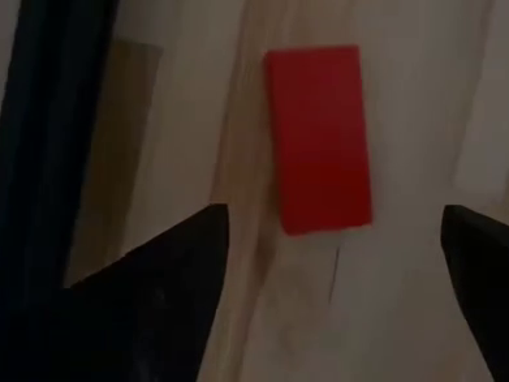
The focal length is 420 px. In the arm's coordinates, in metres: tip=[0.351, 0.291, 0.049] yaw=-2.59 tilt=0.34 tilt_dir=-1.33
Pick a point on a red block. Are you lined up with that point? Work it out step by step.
Red block: pixel (319, 137)
Spot straight below the gripper: (324, 207)
Offset right in the picture ≈ -0.002 m
Offset up in the picture ≈ 0.024 m
Picture right, in the arm's axes = (cos(yaw), sin(yaw)) = (cos(-2.59), sin(-2.59)) = (-0.852, -0.524)
Picture up, in the arm's axes = (-sin(yaw), cos(yaw)) = (0.524, -0.852)
Move = offset right · picture right + offset up · picture up = -0.002 · (-0.852, -0.524) + 0.024 · (0.524, -0.852) = (0.014, -0.019) m
Goal = tip + move = (0.351, 0.291) + (0.014, -0.019) = (0.365, 0.272) m
Distance to move = √(0.014² + (-0.019)²) = 0.024 m
Lined up (within 0.02 m)? 0.024 ≥ 0.02, so no
